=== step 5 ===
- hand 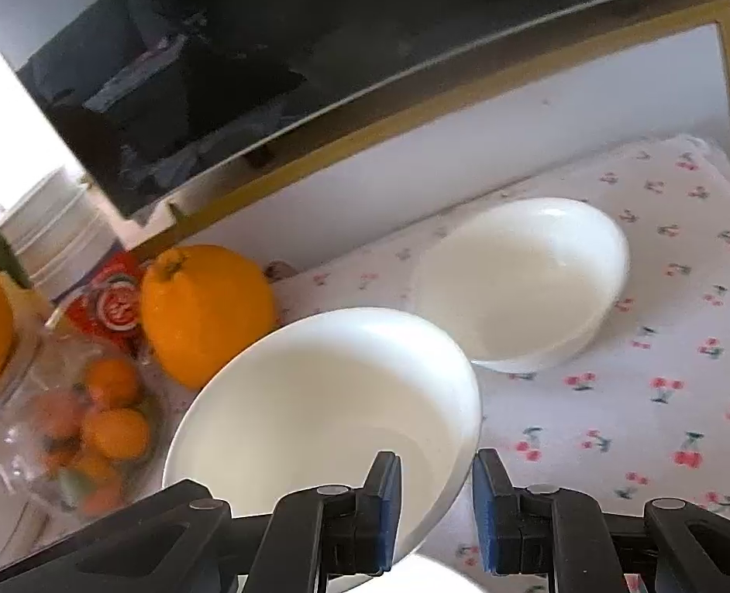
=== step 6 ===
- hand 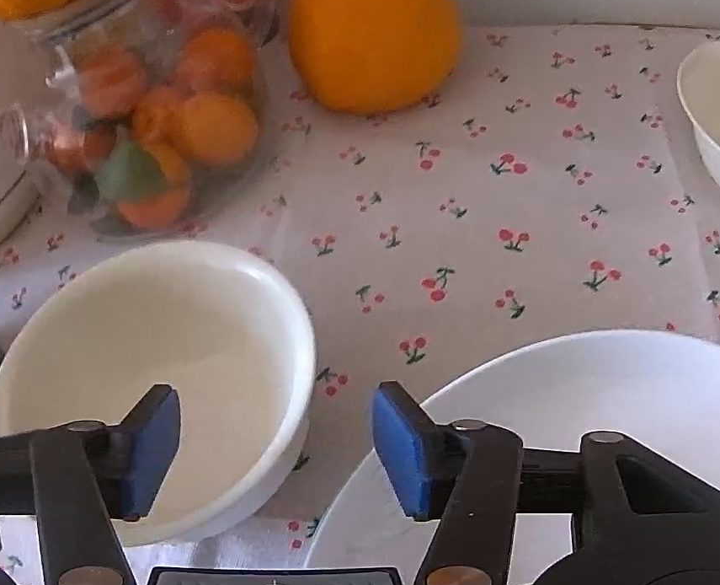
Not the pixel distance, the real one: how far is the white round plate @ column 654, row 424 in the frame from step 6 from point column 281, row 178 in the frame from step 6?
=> Approx. 20.7 cm
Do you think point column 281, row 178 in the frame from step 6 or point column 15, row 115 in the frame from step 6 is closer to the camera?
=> Point column 15, row 115 in the frame from step 6
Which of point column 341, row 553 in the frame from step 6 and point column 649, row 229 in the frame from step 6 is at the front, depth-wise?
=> Point column 341, row 553 in the frame from step 6
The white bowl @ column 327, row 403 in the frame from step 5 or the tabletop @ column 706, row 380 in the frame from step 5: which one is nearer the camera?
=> The white bowl
